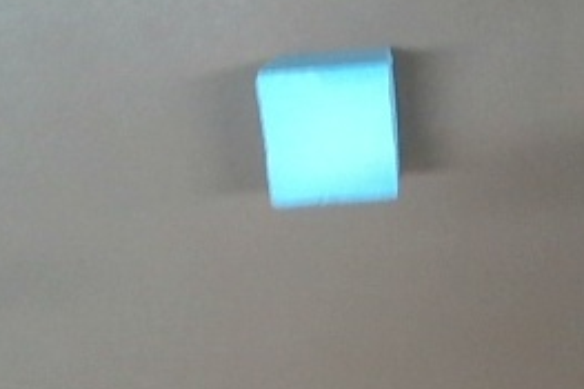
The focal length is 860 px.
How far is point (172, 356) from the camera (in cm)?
49.4
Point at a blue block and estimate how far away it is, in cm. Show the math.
Location: (325, 103)
Opposite edges: (264, 133), (397, 123)
Size in the image = √((397 − 264)² + (133 − 123)²) = 133 px
Actual size ≈ 6.0 cm
Depth = focal length × actual size / size in the image = 860 × 6.0 / 133 = 38.8 cm
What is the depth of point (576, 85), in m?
0.43
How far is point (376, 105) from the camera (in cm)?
38.4
